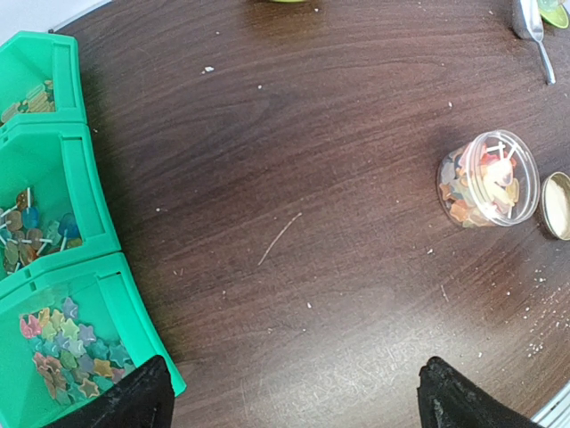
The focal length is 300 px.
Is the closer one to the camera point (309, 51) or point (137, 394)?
point (137, 394)

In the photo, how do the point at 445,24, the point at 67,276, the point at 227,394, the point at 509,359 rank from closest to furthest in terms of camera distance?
the point at 67,276, the point at 227,394, the point at 509,359, the point at 445,24

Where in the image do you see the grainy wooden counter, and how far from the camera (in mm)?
(312,134), 259 mm

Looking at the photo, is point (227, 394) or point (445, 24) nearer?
point (227, 394)

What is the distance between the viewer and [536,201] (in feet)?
0.69

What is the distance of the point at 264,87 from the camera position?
260 mm

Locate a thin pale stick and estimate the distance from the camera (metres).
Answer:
(280, 234), 0.248 metres

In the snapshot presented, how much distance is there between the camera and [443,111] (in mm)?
274

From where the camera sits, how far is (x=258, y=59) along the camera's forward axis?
26.2 centimetres

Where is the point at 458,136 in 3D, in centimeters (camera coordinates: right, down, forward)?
(17.3, -9.0, 27.3)

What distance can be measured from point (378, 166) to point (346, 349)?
165 mm

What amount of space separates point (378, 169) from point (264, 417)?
248mm

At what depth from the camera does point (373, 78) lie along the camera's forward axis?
0.887 feet

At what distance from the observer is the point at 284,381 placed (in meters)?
0.24

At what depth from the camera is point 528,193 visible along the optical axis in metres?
0.21

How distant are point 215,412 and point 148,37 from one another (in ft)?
1.25

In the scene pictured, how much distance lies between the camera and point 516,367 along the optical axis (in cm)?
25.5

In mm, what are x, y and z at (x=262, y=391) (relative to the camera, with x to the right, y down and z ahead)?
(-27, 147, 234)

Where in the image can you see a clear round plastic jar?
(533, 170)

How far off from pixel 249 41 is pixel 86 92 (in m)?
0.18
